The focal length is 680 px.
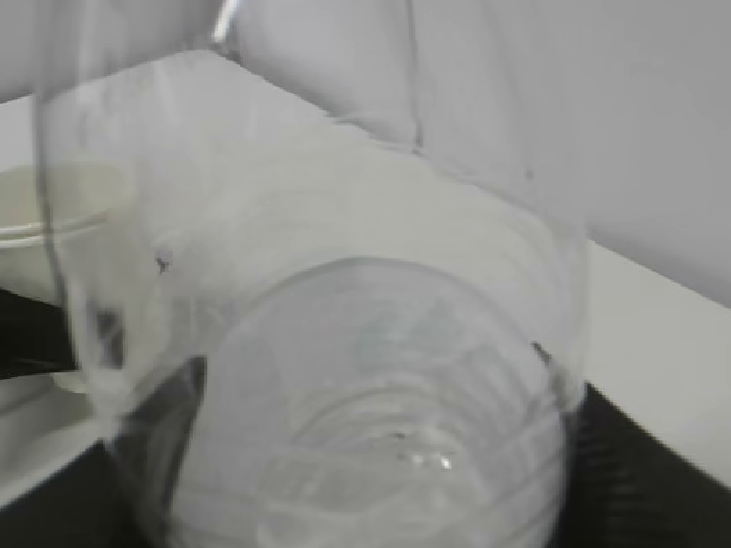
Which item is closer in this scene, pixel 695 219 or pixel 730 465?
pixel 730 465

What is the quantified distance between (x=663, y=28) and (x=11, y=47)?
0.639 metres

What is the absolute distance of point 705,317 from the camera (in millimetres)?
330

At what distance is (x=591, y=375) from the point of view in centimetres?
30.8

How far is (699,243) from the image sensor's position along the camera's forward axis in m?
0.349

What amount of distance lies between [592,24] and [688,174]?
0.295ft

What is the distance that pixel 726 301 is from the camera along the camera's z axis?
34.9 centimetres

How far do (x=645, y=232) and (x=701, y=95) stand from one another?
0.289 ft

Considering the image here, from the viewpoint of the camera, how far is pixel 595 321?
0.337 meters

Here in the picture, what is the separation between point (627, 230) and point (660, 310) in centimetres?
6.4

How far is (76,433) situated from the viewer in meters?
0.311

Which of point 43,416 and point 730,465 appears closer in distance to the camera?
point 730,465

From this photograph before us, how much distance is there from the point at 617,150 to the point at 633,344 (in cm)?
11.1

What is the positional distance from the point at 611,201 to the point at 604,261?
3.7cm

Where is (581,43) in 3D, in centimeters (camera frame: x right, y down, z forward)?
(11.4, -12.2, 35.6)

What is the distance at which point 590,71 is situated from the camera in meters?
0.359

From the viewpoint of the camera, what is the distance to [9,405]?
330mm

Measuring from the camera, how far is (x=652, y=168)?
35.3cm

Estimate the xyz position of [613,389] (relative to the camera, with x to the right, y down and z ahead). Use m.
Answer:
(0.108, 0.050, 0.299)

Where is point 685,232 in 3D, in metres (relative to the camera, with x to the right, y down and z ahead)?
(0.167, -0.022, 0.353)
